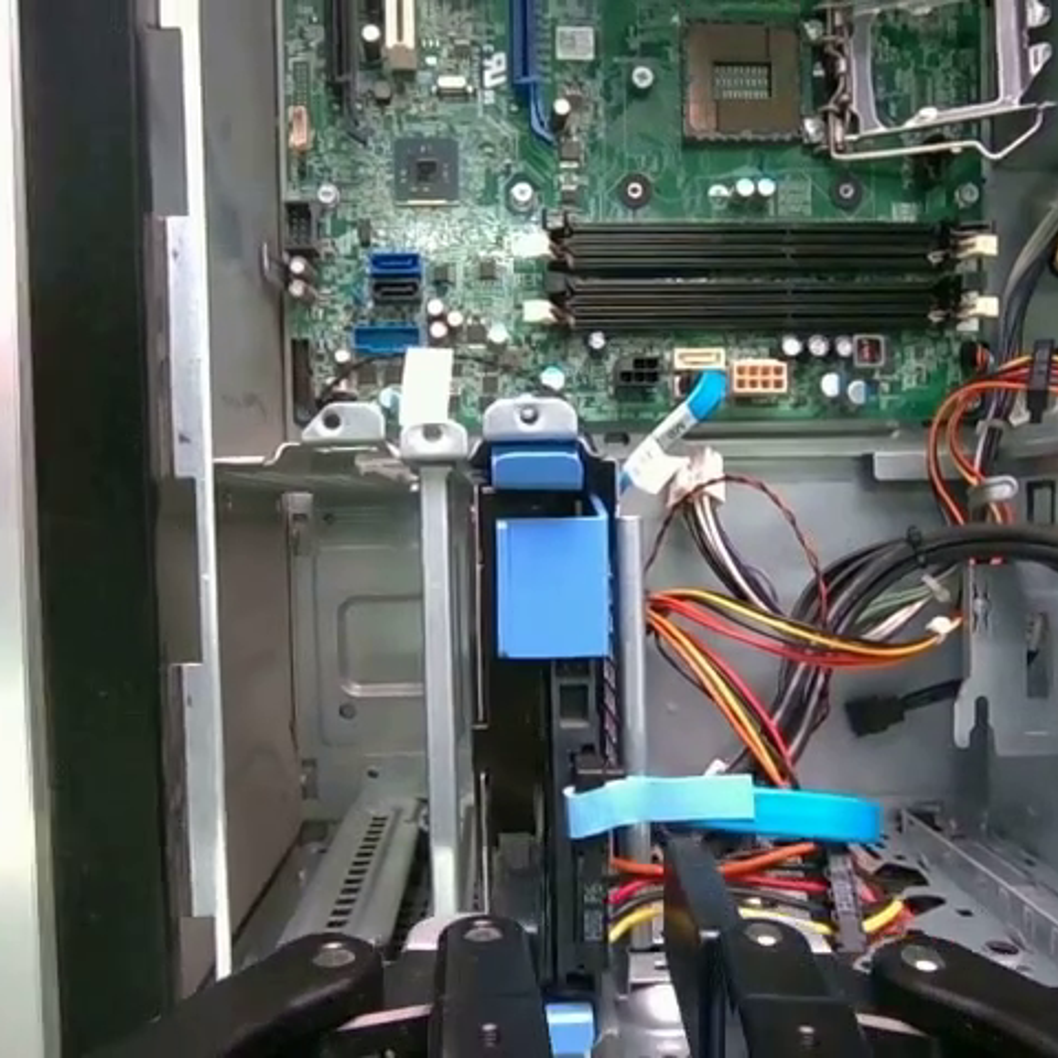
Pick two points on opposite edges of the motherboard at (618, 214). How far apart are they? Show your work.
Actual size ≈ 24.1 cm
Opposite edges: (285, 214), (979, 214)
Apparent size = 979 - 285 = 694 px
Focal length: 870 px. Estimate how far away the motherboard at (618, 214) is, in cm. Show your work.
Distance = focal length × actual size / apparent size = 870 × 24.1 / 694 = 30.2 cm
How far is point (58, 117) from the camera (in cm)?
13.9
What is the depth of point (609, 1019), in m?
0.17
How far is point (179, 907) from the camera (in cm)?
14.8
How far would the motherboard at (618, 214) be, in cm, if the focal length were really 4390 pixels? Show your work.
Distance = focal length × actual size / apparent size = 4390 × 24.1 / 694 = 152.4 cm
